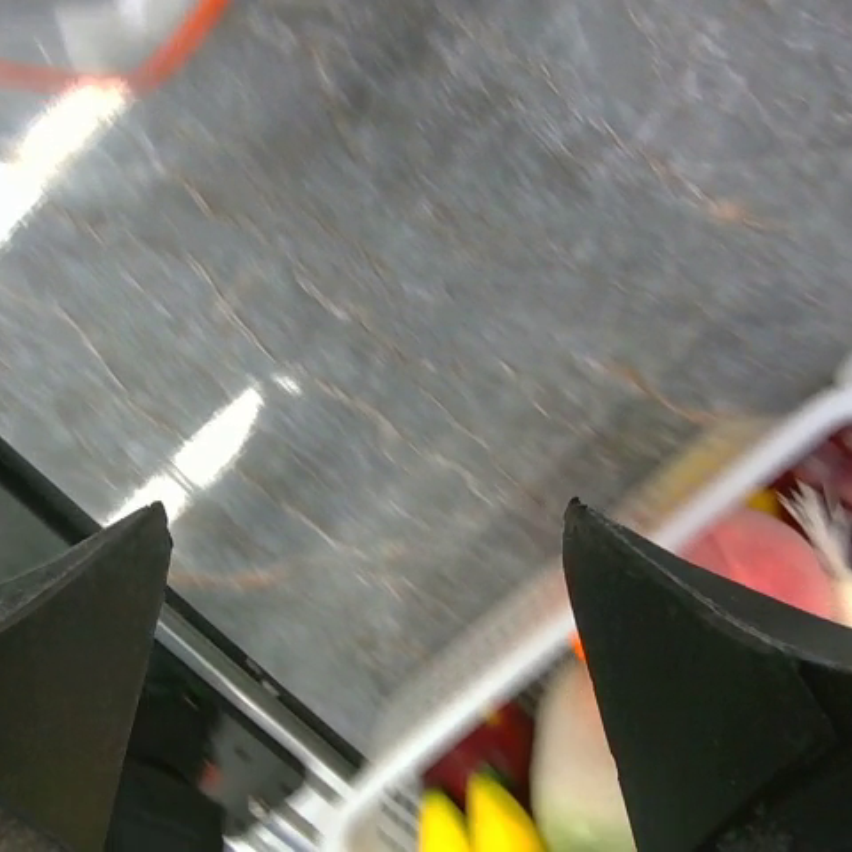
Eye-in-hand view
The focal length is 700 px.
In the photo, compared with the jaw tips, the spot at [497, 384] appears higher.
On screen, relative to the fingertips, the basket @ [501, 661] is lower.
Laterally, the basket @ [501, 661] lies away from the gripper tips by 0.061m right.
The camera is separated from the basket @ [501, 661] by 0.315m.
